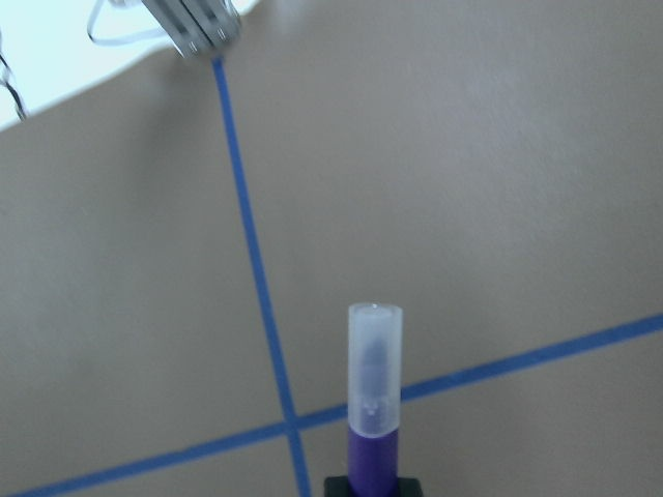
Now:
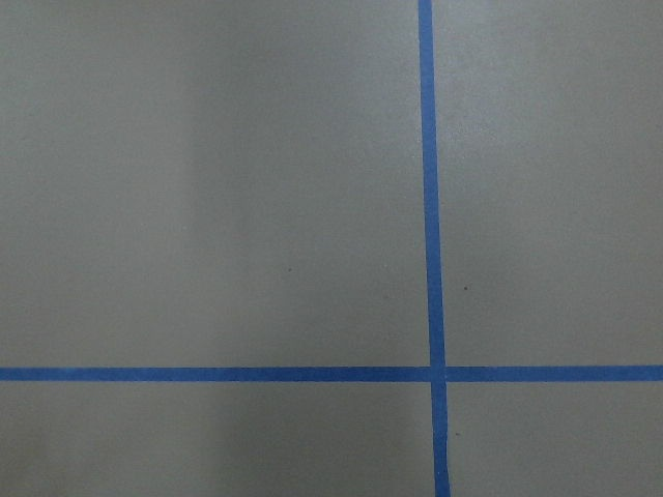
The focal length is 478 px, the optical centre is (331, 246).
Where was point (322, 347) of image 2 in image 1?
out of view
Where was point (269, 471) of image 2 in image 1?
out of view
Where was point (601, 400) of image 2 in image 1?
out of view
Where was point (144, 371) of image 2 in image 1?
[538, 353]
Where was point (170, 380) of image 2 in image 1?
[573, 354]
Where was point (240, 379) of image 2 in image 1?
[655, 330]
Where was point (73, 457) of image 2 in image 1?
[493, 467]
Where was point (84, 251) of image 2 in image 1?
[422, 257]
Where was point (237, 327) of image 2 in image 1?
[624, 280]
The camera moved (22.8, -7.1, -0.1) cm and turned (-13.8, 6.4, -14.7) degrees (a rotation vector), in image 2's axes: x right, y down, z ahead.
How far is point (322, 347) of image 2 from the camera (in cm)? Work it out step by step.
Same point in image 1: out of view, so can't triangulate
Depth by eye ≈ 33.7 cm
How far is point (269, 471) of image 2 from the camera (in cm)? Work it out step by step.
Same point in image 1: out of view, so can't triangulate
Depth by eye ≈ 32.9 cm
